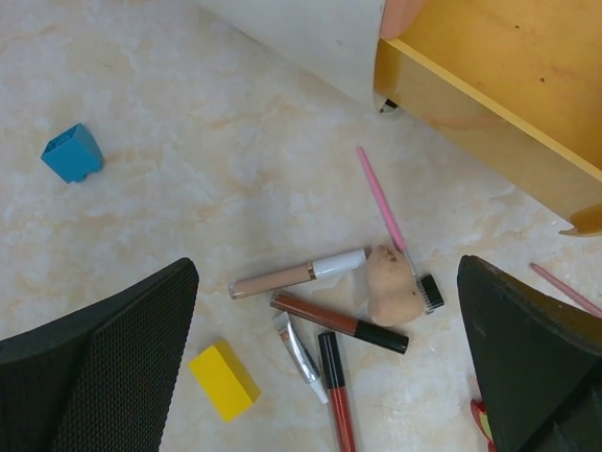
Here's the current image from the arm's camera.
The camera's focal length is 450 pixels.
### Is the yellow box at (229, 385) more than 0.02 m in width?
Yes.

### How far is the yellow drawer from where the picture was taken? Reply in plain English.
The yellow drawer has a depth from the camera of 0.242 m.

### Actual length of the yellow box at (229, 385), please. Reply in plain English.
At full length, the yellow box at (229, 385) measures close to 0.050 m.

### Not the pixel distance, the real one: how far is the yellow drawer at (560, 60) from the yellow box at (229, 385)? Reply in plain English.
Between the yellow drawer at (560, 60) and the yellow box at (229, 385), the distance is 0.292 m.

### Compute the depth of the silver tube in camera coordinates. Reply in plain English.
Measured from the camera, the silver tube is 0.333 m away.

